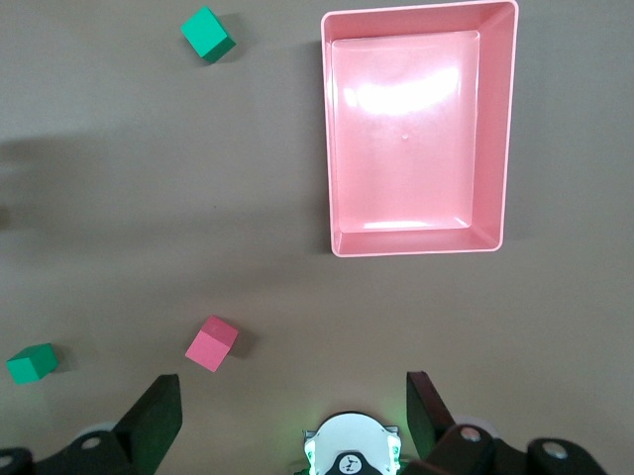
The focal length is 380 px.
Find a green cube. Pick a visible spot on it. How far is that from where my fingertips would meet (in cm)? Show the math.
Where the fingertips would meet: pixel (294, 378), depth ≈ 16.4 cm
Green cube: pixel (203, 30), depth ≈ 53.1 cm
Ahead = object depth - fingertip depth = 53.1 - 16.4 = 36.7 cm
Right of the fingertips ≈ -15.1 cm
Down from the fingertips ≈ -35.2 cm
Distance = √(ahead² + right² + down²) = √(36.7² + (-15.1)² + (-35.2)²) = 53.0 cm
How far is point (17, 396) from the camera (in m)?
0.781
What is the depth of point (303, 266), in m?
0.668
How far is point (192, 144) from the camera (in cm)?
62.2
